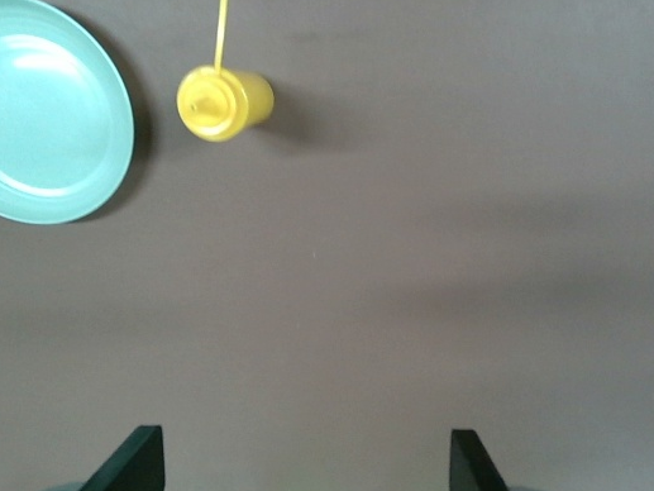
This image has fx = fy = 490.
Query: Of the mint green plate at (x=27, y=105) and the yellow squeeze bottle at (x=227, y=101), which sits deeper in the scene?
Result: the mint green plate
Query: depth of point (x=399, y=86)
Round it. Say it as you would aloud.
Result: forty-six centimetres
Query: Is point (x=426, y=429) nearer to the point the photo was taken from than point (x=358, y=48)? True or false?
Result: false
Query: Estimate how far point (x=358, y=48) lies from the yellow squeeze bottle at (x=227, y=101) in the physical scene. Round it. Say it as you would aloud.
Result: eighteen centimetres
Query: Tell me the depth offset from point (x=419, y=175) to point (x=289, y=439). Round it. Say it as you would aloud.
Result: ten centimetres
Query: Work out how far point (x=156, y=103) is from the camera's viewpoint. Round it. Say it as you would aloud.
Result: forty-seven centimetres
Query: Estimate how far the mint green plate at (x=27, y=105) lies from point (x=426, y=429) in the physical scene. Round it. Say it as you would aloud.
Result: fifty-four centimetres
